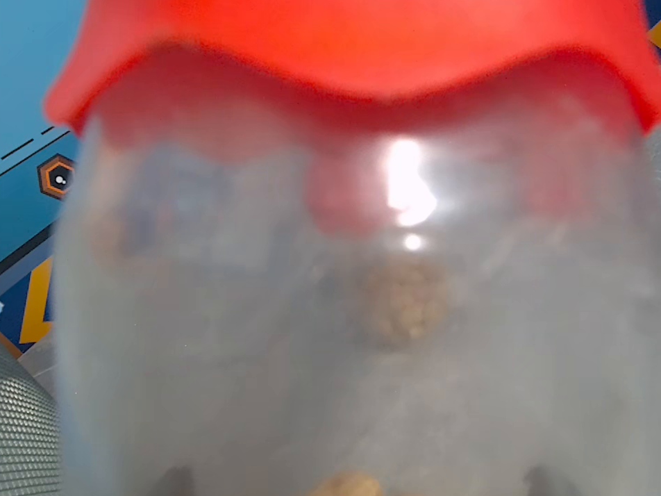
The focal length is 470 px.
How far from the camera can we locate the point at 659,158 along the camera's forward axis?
0.368 meters

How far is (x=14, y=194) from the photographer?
50.2 cm

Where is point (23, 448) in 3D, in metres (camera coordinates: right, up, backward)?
(-0.137, -0.084, -0.225)

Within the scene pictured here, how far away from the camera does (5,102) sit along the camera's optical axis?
0.489m

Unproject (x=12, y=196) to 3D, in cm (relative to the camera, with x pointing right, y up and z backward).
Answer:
(-32.2, 5.0, -50.1)

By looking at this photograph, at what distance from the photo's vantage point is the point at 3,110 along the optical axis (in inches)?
19.23

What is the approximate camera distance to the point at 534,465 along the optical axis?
0.424 ft

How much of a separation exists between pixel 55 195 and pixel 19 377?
1.104 feet

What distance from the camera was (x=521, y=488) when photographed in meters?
0.124

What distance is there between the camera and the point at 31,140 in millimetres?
511

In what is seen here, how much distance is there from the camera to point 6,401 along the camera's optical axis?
22.8 centimetres

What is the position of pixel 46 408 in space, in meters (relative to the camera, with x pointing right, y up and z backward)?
(-0.148, -0.078, -0.261)

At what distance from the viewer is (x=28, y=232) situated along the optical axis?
514 millimetres
